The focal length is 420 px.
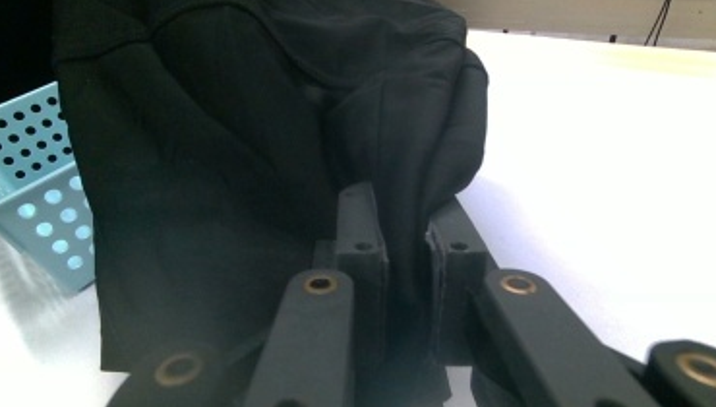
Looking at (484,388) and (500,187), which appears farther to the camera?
(500,187)

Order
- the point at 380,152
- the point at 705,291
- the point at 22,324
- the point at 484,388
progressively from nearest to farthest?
1. the point at 484,388
2. the point at 380,152
3. the point at 705,291
4. the point at 22,324

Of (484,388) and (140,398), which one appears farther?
(484,388)

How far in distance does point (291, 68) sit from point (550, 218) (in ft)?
0.619

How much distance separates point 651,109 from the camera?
12.56 inches

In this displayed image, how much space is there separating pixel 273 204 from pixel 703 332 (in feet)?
0.654

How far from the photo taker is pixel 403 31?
14.2 cm

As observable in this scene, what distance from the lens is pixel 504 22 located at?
1.450 meters

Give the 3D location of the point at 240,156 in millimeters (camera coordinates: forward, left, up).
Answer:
(149, 42, 17)

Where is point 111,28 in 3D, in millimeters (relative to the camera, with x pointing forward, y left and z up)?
(161, 97, 69)

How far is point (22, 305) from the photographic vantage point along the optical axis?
28.9cm

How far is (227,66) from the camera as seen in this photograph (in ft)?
0.472

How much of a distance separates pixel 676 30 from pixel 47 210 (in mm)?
1525

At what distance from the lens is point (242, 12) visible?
148mm

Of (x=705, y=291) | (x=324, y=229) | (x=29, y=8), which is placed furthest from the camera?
(x=29, y=8)

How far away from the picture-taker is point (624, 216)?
0.817ft

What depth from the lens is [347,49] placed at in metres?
0.144

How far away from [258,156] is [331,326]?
9.6 cm

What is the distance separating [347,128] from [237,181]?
0.161ft

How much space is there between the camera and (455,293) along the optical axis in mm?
82

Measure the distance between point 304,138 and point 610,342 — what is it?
0.555 ft

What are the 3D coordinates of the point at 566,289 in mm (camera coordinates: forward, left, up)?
(220, -109, -45)

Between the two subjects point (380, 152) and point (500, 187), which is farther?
point (500, 187)
